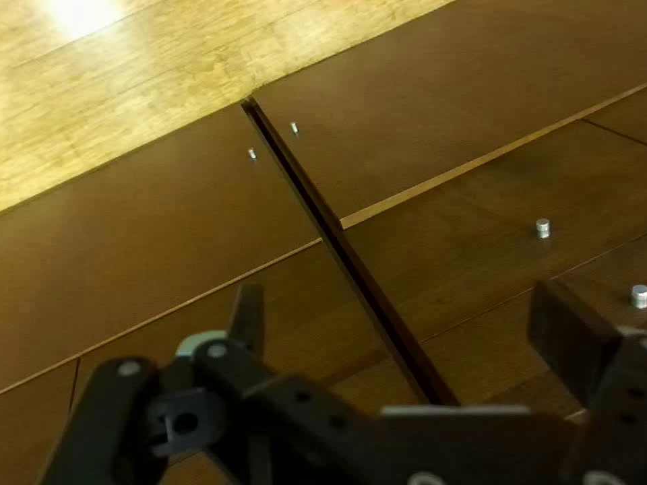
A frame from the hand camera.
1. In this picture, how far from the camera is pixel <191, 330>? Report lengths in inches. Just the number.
23.1
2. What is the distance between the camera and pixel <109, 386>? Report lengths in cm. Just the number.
10.0
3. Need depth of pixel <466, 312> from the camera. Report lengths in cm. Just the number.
47.6
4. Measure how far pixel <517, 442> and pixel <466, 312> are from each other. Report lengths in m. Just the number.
0.401
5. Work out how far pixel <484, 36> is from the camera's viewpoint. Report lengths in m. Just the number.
1.007
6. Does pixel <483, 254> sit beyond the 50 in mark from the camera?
no
